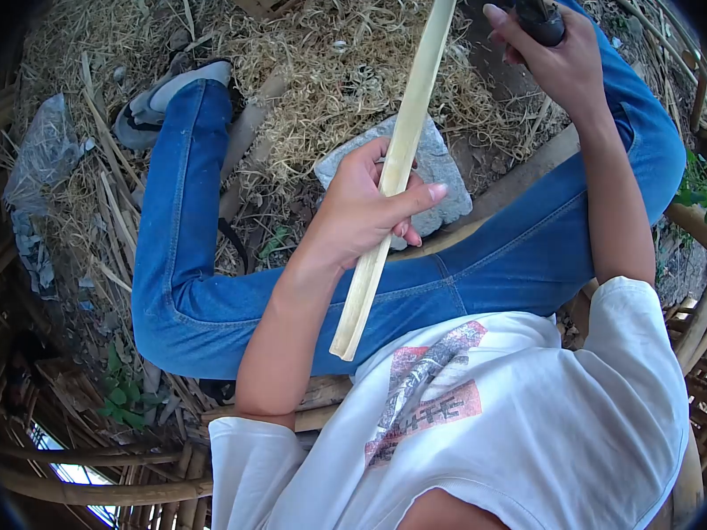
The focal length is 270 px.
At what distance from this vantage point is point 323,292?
0.240 meters

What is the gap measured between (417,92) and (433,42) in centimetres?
7.9

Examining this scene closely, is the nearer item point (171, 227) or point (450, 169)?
point (171, 227)

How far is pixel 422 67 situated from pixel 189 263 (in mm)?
357

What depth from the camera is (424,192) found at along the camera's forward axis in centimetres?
20.5

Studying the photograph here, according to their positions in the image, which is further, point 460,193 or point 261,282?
point 460,193

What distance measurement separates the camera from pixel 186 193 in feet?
0.972

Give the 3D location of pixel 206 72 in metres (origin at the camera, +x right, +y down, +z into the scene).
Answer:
(-0.244, -0.321, 0.316)

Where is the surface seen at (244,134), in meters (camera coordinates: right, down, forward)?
(-0.187, -0.225, 0.402)

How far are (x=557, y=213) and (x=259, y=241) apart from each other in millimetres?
532

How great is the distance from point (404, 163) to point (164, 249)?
11.65 inches

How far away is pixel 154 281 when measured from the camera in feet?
0.896

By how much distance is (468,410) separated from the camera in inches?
6.91

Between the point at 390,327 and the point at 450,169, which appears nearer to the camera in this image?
the point at 390,327

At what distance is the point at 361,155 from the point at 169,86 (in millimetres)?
397

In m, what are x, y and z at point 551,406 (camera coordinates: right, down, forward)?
(0.147, 0.104, 0.141)

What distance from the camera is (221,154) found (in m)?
0.361

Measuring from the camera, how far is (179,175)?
11.47 inches

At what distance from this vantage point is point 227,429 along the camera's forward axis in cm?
21.7

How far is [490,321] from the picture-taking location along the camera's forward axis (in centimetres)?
27.8

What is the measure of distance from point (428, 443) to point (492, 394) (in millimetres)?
66
